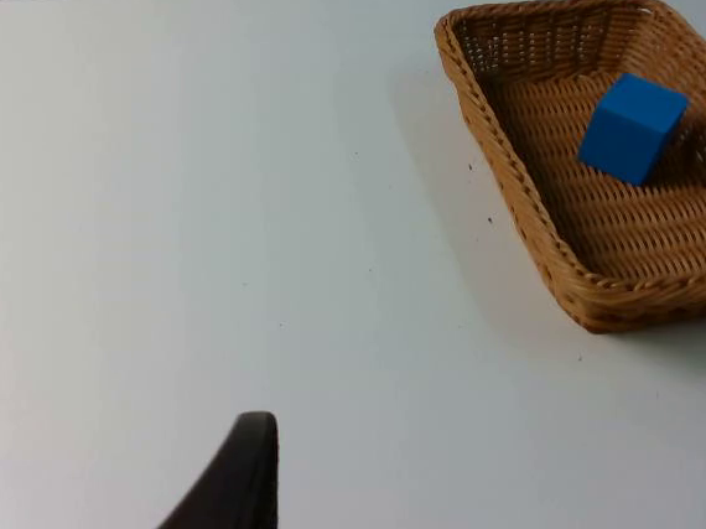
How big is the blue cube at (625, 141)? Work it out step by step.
True span: about 6.8 cm
Endpoints: (611, 174), (652, 83)
Apparent span = sqrt((652 - 611)^2 + (174 - 83)^2) = 100 px
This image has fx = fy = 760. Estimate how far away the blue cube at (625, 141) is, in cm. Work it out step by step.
Distance = focal length * true span / apparent span = 760 * 6.8 / 100 = 51.7 cm
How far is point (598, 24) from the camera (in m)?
0.62
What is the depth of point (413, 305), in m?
0.49
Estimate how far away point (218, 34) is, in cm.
69.6
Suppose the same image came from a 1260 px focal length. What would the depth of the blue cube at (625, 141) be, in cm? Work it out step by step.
Distance = focal length * true span / apparent span = 1260 * 6.8 / 100 = 85.7 cm
